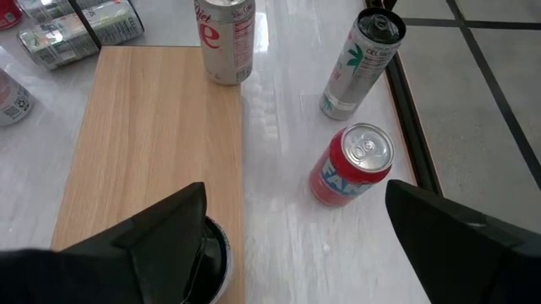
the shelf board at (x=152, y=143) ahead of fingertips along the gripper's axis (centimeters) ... 21.8
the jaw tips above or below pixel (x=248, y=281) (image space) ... above
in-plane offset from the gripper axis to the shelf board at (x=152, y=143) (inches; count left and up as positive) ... (6.1, -2.1)
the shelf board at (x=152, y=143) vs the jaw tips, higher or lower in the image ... higher
